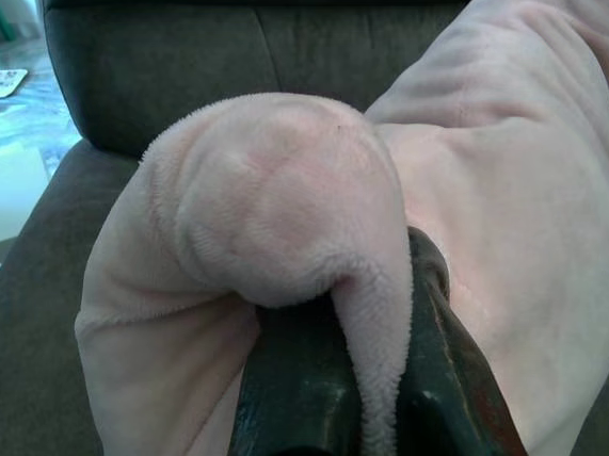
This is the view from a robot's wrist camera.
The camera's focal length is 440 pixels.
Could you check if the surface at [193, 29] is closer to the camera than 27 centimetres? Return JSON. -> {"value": false}
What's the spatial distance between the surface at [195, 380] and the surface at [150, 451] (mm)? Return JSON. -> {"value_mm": 20}
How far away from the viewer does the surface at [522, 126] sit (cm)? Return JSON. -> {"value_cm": 14.3}
